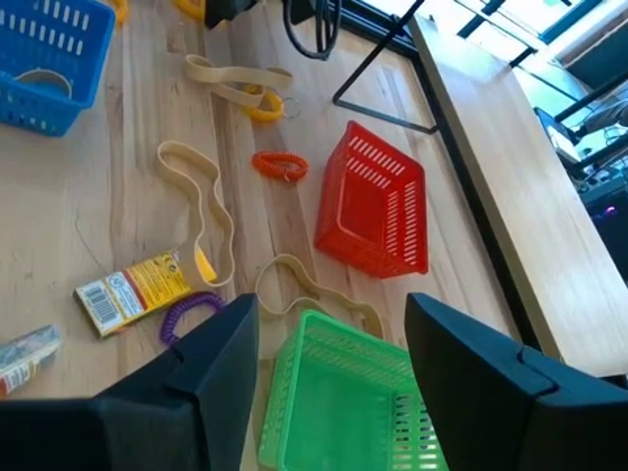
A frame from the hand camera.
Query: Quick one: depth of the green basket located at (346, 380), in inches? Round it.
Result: 15 in
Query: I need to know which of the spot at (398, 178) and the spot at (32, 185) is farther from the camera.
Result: the spot at (398, 178)
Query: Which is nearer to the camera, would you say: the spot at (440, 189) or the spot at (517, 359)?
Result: the spot at (517, 359)
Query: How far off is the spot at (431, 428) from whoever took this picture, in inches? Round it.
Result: 14 in
